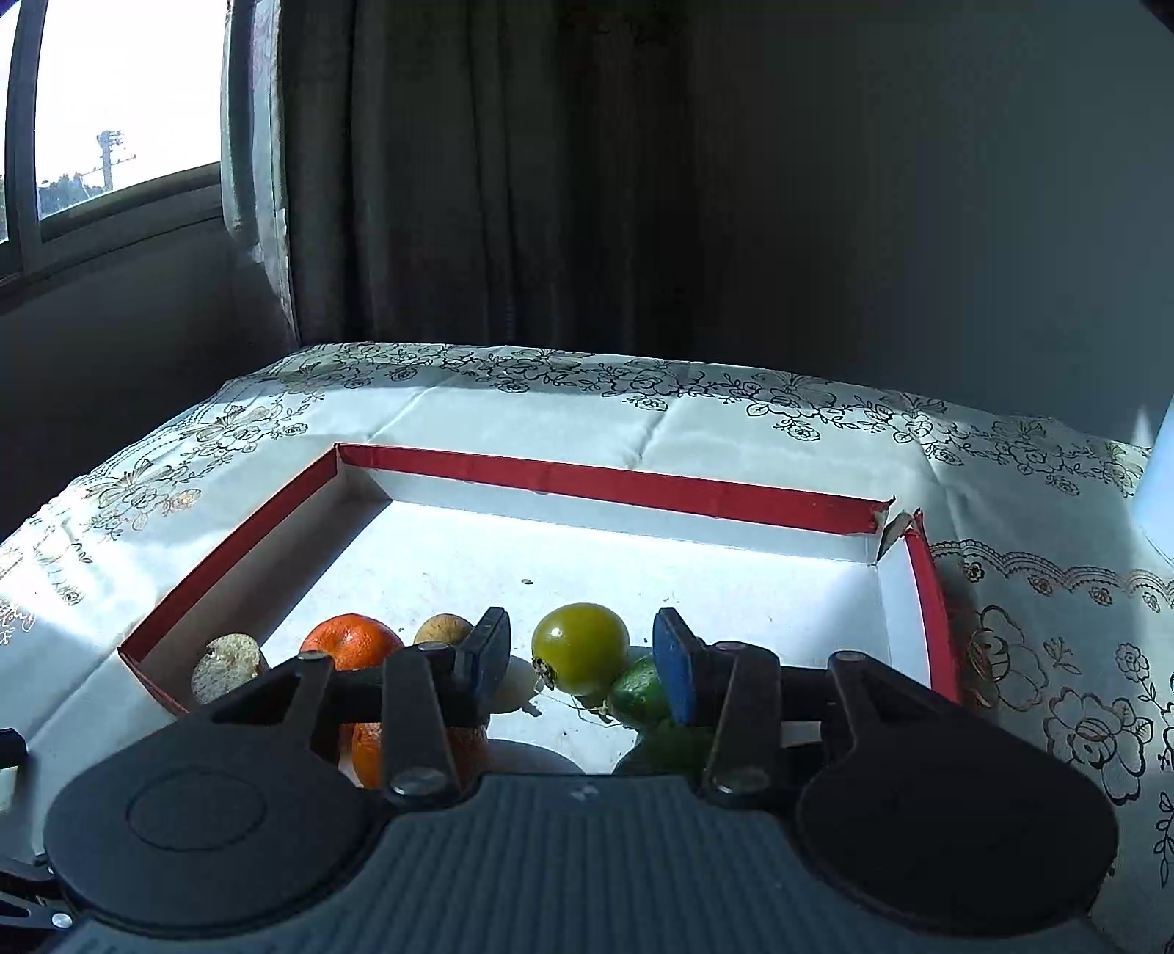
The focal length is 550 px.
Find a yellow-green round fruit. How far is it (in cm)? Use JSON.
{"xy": [582, 648], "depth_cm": 19.0}
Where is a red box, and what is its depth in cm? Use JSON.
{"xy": [602, 481], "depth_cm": 27.9}
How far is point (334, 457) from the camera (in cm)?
31.2
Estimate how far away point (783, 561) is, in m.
0.258
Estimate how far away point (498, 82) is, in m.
0.670
